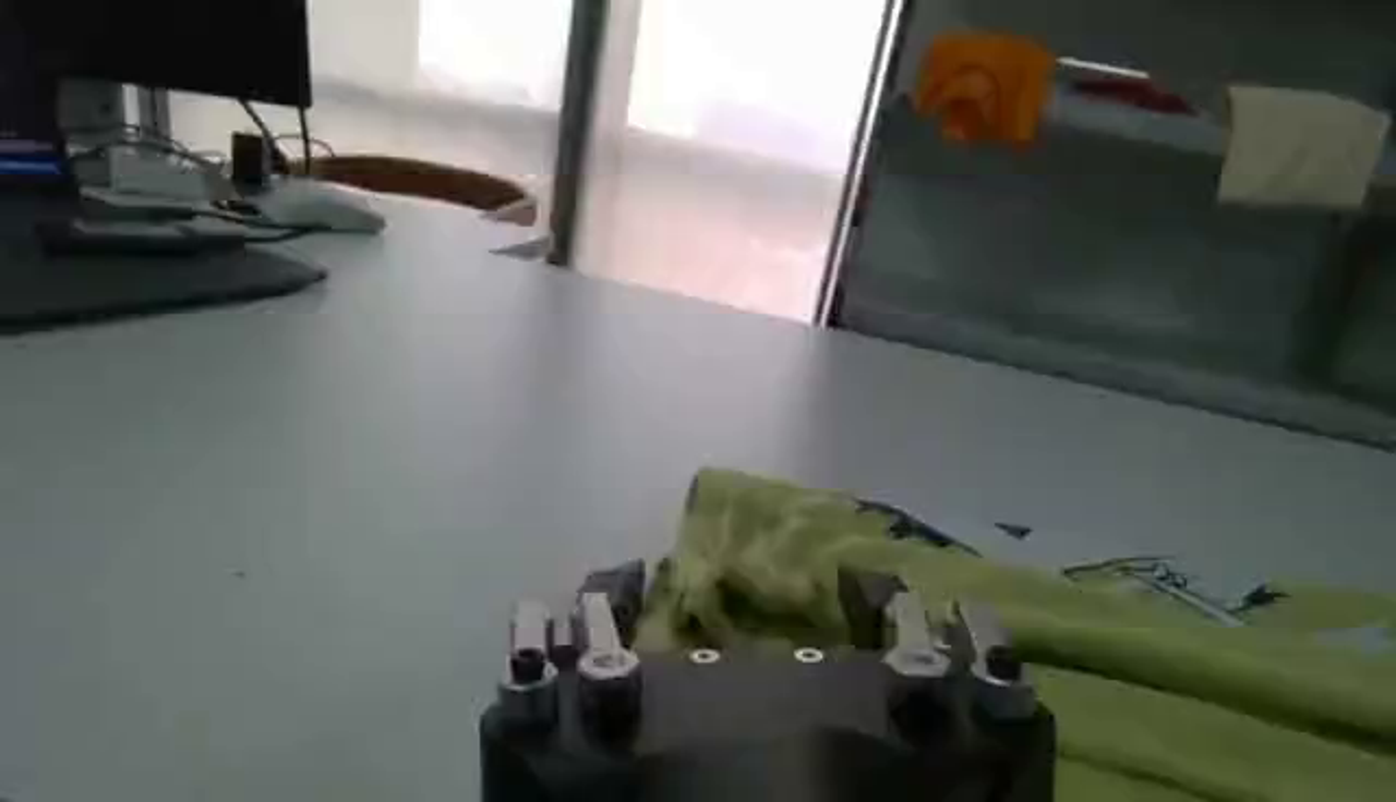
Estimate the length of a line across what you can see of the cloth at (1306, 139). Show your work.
Physical size: about 15.1 cm
Edge pixels: (1300, 204), (1311, 92)
Size in the image = sqrt((1311 - 1300)^2 + (204 - 92)^2) = 113 px
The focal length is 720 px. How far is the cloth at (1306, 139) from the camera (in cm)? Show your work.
Distance from the camera = focal length * physical size / size in the image = 720 * 15.1 / 113 = 96.2 cm
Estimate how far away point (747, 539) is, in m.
0.250
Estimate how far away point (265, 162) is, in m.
0.790
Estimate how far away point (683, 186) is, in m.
1.748
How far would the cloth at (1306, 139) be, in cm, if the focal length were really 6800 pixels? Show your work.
Distance from the camera = focal length * physical size / size in the image = 6800 * 15.1 / 113 = 908.7 cm
